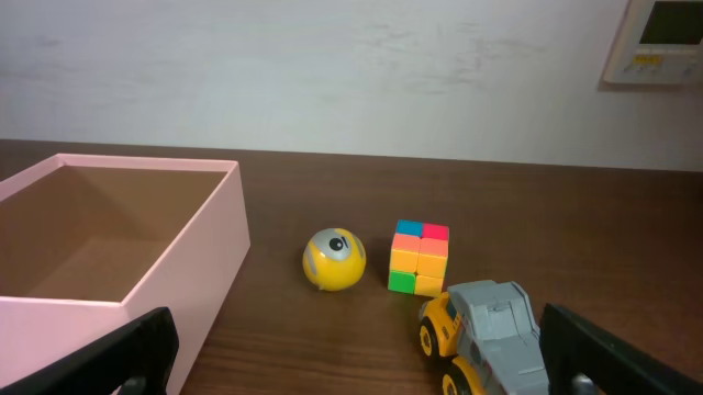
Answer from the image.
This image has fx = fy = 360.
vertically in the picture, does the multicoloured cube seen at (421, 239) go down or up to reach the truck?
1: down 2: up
1
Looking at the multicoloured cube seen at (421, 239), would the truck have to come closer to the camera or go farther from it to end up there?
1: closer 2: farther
2
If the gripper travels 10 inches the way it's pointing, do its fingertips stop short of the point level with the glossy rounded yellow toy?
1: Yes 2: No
2
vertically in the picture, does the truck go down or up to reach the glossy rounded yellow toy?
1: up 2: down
1
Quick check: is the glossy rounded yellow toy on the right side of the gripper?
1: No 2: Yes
1
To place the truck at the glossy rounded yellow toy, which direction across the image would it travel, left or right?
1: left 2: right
1
